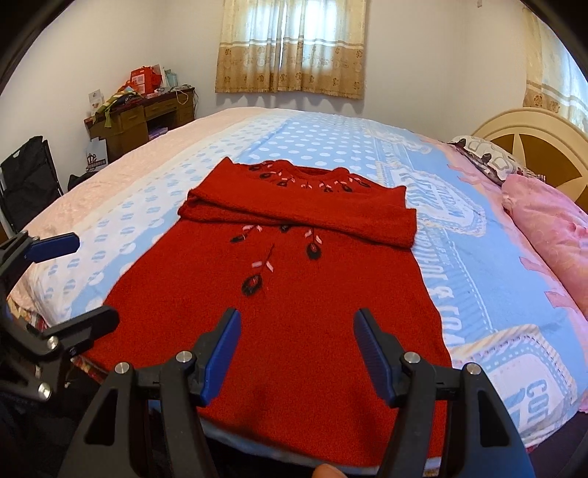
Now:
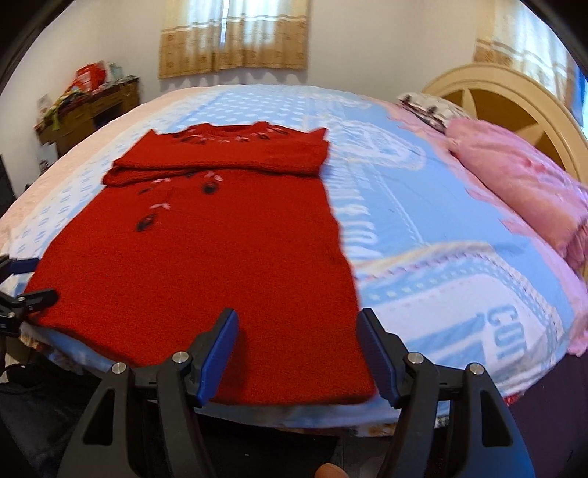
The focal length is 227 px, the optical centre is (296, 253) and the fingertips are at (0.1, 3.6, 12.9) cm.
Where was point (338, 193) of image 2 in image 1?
[427, 270]
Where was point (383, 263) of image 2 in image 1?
[466, 350]
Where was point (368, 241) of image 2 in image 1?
[455, 328]
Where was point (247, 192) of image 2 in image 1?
[351, 264]
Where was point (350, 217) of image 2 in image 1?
[441, 301]
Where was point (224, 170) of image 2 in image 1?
[321, 229]
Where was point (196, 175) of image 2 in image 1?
[292, 230]
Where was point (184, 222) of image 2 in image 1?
[295, 292]
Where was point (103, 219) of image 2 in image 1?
[191, 264]
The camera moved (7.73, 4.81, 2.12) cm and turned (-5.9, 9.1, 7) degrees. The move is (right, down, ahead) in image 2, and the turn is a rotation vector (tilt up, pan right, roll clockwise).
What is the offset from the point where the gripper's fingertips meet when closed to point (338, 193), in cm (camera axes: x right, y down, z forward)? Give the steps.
In image 1: (427, 270)
Lens distortion: too large to triangulate
Depth by eye ≈ 26.2 cm
Right of the camera ≈ 5.1 cm
Down from the camera ≈ -7.3 cm
From the fingertips = (right, down, depth) − fingertips = (5.1, -7.3, 26.2) − (0.1, 3.6, 12.9) = (5.0, -10.9, 13.3) cm
Between the fingers? no
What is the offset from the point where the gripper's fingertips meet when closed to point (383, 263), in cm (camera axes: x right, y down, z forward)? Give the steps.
In image 1: (466, 350)
Lens distortion: too large to triangulate
Depth by eye ≈ 17.1 cm
Right of the camera ≈ 6.9 cm
Down from the camera ≈ 0.8 cm
From the fingertips = (right, down, depth) − fingertips = (6.9, 0.8, 17.1) − (0.1, 3.6, 12.9) = (6.8, -2.8, 4.2) cm
Between the fingers? no
